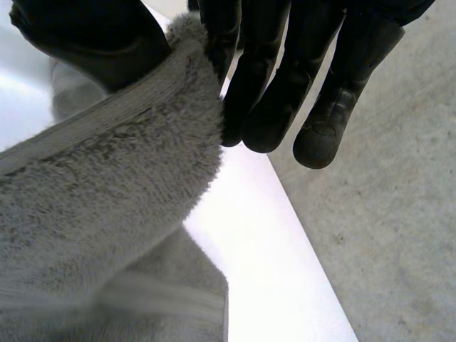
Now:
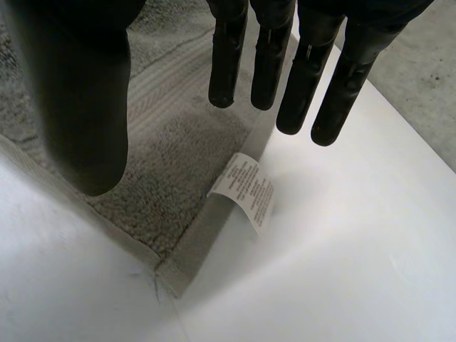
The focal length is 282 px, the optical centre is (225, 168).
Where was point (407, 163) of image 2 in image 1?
[307, 306]
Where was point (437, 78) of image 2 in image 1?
[341, 237]
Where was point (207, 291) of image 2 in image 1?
out of view
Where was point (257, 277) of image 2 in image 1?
out of view
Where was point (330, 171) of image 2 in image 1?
[250, 324]
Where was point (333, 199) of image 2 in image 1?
out of view
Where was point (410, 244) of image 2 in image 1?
out of view
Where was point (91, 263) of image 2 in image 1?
out of view
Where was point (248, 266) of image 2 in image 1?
out of view
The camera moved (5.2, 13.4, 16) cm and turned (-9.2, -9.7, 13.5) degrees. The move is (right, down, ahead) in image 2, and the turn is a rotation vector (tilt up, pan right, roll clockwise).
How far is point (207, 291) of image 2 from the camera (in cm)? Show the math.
Same point in image 1: out of view, so can't triangulate
Depth by eye ≈ 13.7 cm
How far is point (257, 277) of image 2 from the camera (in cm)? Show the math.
Same point in image 1: out of view, so can't triangulate
Depth by eye ≈ 15.5 cm
